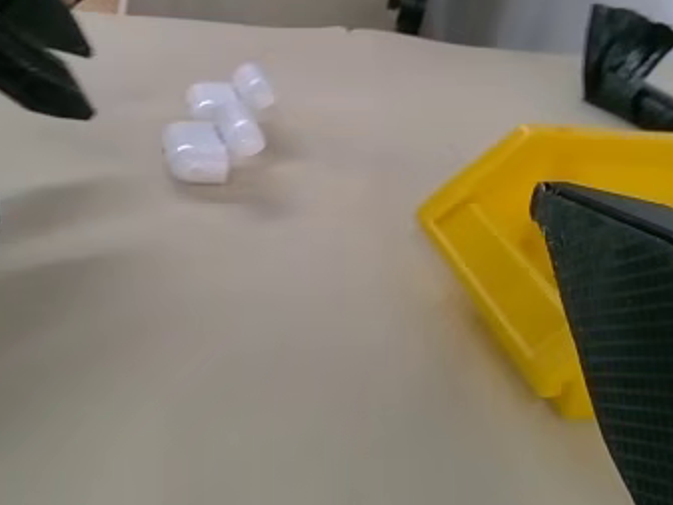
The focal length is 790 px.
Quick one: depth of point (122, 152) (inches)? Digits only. 17.6
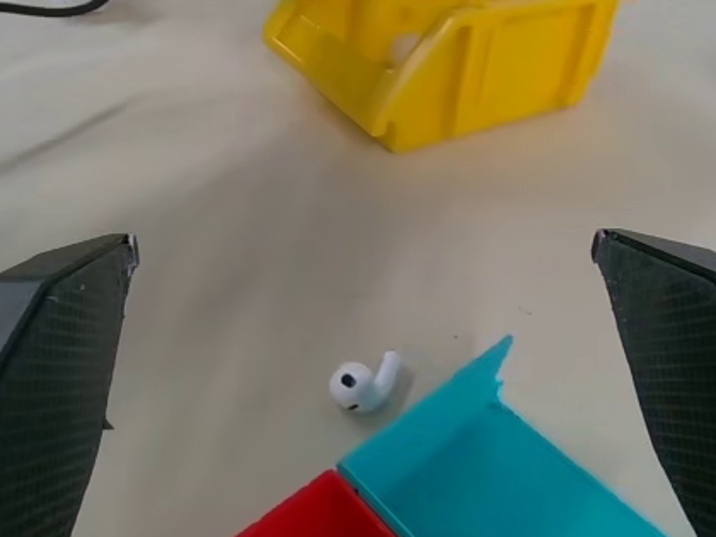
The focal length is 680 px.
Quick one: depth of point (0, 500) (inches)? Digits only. 2.5
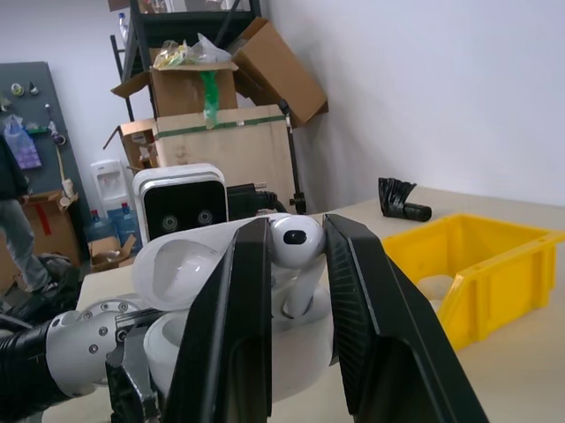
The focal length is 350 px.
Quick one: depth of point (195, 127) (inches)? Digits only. 39.0
